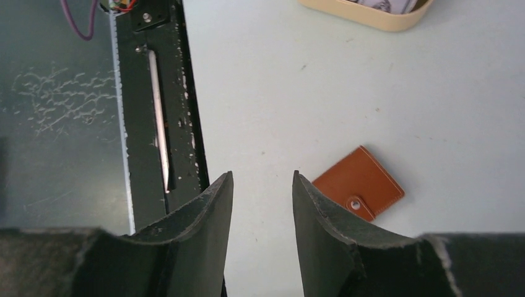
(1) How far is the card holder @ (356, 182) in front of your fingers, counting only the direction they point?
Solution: approx. 3.4 in
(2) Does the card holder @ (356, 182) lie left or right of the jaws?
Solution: right
